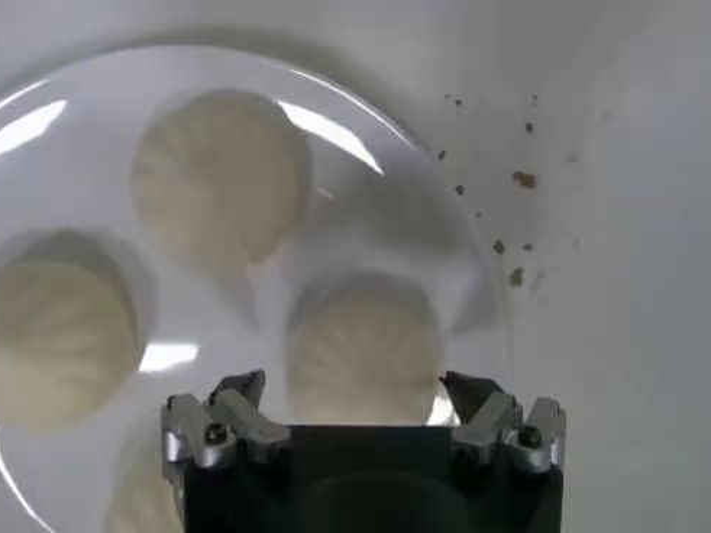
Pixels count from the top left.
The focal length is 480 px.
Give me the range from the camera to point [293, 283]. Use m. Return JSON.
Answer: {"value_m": 0.257}
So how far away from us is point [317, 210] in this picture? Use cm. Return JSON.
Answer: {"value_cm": 25.4}
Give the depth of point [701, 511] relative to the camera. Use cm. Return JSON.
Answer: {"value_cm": 30.6}
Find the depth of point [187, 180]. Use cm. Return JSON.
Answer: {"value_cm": 21.6}
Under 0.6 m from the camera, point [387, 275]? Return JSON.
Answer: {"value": true}
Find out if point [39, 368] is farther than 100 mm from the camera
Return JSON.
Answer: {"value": true}
